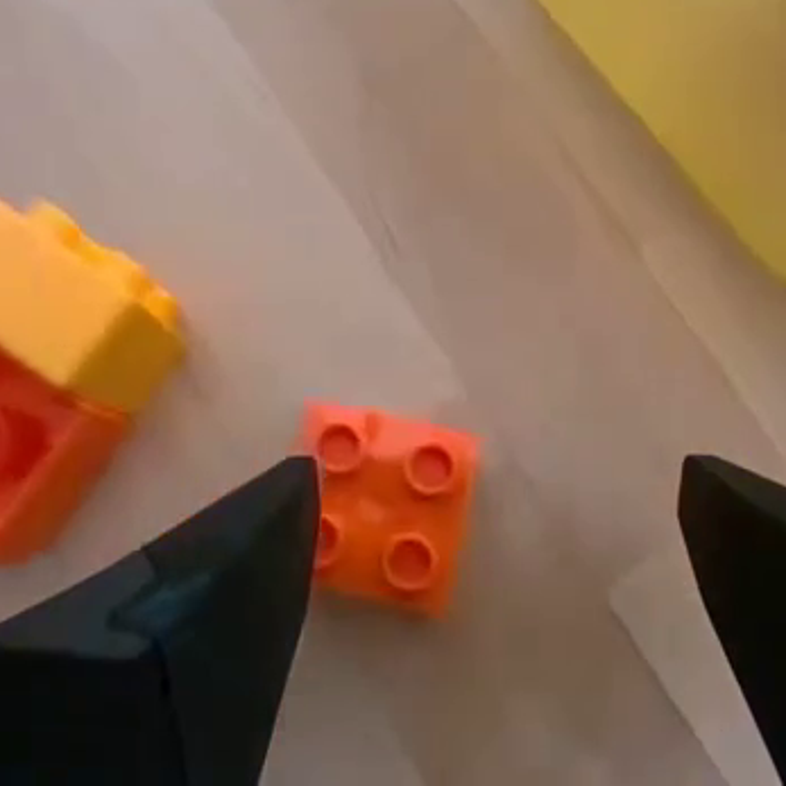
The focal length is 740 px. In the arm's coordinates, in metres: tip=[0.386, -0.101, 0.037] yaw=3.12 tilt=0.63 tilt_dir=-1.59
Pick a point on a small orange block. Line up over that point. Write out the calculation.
Small orange block: at (397, 460)
Where the gripper would land: (483, 521)
Gap right in the picture ≈ -0.016 m
Gap up in the picture ≈ 0.009 m
Picture right, in the arm's axes = (cos(yaw), sin(yaw)) = (cos(3.12), sin(3.12)) = (-1.000, 0.022)
Picture up, in the arm's axes = (-sin(yaw), cos(yaw)) = (-0.022, -1.000)
Move = gap right × picture right + gap up × picture up = -0.016 × (-1.000, 0.022) + 0.009 × (-0.022, -1.000) = (0.016, -0.009) m
Target = tip + move = (0.386, -0.101) + (0.016, -0.009) = (0.402, -0.110) m
Length of the move = √(0.016² + (-0.009)²) = 0.018 m
Lined up to begin with (within 0.02 m)? 0.018 < 0.02, so yes
